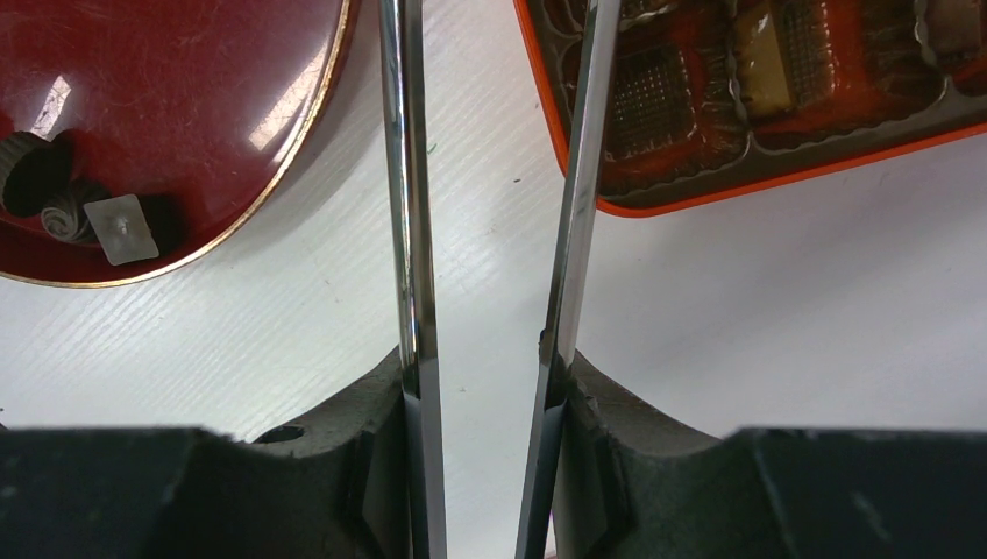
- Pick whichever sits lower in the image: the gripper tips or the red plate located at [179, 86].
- In the image, the gripper tips appear lower than the red plate located at [179, 86].
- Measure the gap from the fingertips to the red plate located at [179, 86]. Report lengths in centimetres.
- 16.3 centimetres, roughly.
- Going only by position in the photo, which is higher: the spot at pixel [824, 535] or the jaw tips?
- The jaw tips are higher in the photo.
